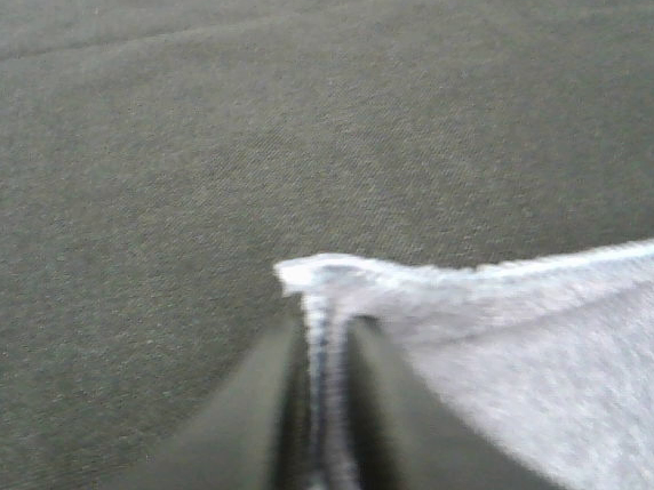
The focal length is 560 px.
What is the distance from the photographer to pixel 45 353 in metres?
0.215

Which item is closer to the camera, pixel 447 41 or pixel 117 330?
pixel 117 330

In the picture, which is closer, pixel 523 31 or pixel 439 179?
pixel 439 179

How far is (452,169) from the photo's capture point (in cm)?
27.8

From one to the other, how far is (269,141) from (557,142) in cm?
14.9

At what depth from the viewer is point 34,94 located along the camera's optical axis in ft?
1.105

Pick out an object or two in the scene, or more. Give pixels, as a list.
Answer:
- towel (549, 348)

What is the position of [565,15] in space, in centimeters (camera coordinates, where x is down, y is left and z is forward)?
(-15.7, -16.3, 38.2)

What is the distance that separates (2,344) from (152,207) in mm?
85

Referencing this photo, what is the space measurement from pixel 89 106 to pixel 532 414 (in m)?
0.283

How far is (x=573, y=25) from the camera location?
37.3 centimetres

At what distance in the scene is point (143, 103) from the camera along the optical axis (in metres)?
0.327

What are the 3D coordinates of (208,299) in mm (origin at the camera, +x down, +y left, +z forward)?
(22, 48, 229)

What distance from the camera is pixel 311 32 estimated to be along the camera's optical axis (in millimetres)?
379

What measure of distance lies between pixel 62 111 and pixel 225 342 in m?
0.196

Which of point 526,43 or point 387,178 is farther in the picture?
point 526,43

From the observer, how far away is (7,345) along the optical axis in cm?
21.8

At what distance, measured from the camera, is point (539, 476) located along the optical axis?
68 millimetres
